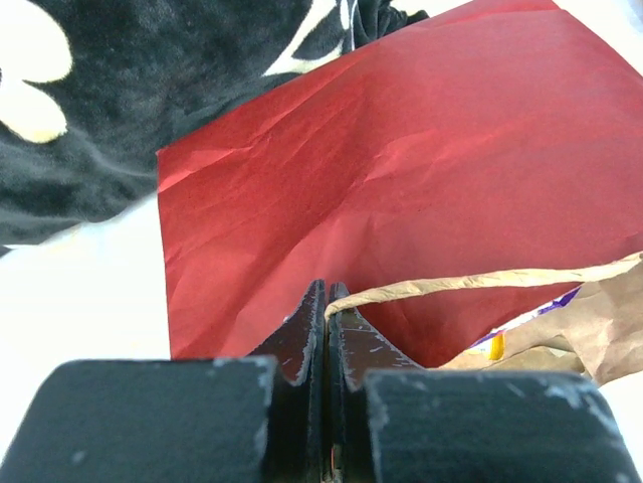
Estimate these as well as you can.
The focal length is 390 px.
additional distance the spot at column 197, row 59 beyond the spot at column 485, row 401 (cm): 23.7
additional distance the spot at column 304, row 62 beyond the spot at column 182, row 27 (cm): 6.5
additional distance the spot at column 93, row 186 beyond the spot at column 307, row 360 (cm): 25.8
